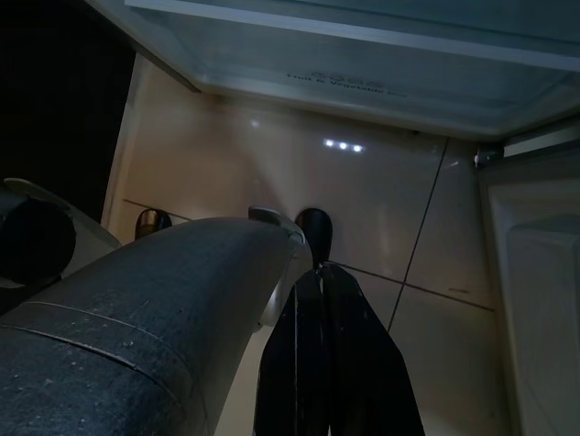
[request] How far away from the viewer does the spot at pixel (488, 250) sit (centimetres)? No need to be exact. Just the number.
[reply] 59
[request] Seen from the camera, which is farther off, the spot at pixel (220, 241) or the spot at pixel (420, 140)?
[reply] spot at pixel (420, 140)
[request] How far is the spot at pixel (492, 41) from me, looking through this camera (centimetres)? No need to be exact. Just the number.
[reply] 33
